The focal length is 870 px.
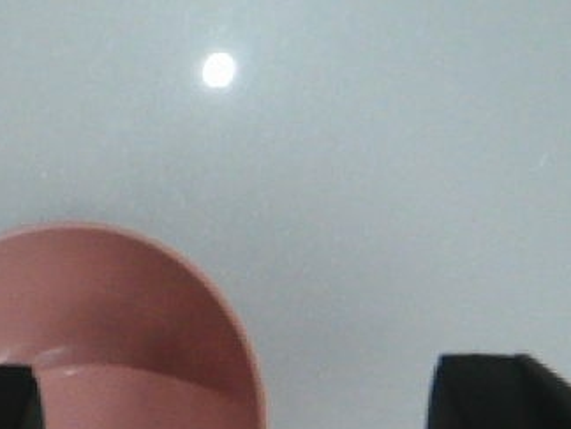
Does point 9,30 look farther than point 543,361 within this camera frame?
Yes

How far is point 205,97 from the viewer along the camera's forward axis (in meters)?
0.382

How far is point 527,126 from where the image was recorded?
0.384 metres

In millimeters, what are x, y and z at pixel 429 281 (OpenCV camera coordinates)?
(57, 27, 355)

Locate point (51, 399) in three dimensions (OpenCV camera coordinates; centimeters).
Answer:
(-8.6, 6.8, 31.6)

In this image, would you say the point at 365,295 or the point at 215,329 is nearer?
the point at 215,329

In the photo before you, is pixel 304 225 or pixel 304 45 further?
pixel 304 45

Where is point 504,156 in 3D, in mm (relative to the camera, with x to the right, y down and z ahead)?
(93, -25, 378)

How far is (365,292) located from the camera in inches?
13.87

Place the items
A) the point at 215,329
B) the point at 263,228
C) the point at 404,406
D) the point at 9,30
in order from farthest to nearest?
the point at 9,30 > the point at 263,228 > the point at 404,406 > the point at 215,329

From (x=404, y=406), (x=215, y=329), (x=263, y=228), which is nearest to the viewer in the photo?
(x=215, y=329)

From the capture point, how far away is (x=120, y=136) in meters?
0.372

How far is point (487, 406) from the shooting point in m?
0.105

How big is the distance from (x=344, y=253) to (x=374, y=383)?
0.175 ft

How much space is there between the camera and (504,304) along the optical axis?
1.161 ft

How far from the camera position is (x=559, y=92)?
39.1cm

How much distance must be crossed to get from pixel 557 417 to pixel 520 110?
0.992 ft

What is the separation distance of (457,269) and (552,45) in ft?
0.386

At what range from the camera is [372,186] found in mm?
370

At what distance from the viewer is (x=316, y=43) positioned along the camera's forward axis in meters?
0.395

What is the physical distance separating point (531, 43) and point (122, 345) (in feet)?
0.742

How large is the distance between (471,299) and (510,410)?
0.254 metres

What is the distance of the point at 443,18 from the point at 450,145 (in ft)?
0.212
